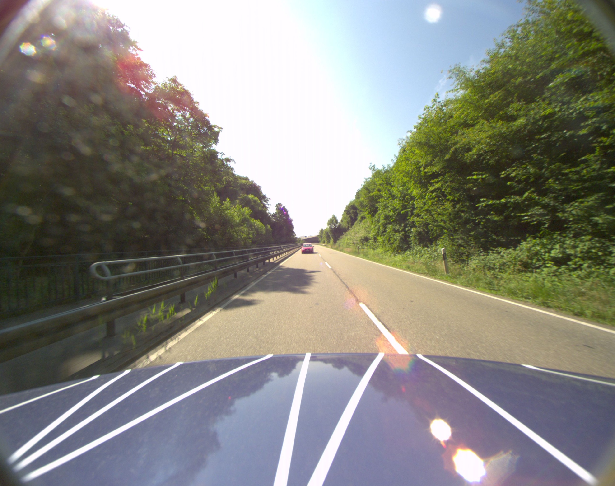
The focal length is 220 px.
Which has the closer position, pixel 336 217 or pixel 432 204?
pixel 432 204

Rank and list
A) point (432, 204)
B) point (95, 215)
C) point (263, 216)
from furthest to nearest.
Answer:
point (263, 216) > point (95, 215) > point (432, 204)

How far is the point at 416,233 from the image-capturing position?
14.0 metres

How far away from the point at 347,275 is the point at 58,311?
9697 mm

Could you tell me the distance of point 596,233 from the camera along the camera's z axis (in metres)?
5.28

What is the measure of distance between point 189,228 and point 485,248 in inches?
891

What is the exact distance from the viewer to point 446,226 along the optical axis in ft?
36.0

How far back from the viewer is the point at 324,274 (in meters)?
11.2

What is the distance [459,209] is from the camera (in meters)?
9.26

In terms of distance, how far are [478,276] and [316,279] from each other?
6.05 metres

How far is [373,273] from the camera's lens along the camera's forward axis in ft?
35.9

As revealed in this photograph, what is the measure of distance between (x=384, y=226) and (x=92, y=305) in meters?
17.8

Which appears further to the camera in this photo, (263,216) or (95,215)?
(263,216)

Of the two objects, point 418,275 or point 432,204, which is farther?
point 432,204

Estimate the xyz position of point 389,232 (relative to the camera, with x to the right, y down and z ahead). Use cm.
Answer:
(626, -99, 1669)

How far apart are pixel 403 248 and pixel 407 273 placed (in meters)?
6.67

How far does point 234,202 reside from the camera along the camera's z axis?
195 feet

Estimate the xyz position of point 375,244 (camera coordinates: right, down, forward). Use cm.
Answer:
(702, -11, 2273)

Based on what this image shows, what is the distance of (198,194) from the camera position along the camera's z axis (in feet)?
57.1

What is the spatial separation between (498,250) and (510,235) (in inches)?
28.1

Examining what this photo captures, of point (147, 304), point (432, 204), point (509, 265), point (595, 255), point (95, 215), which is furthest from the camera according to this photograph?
point (95, 215)

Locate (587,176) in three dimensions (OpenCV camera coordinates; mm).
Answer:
(6154, -1517, 4765)

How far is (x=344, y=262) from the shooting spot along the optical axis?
57.7 feet
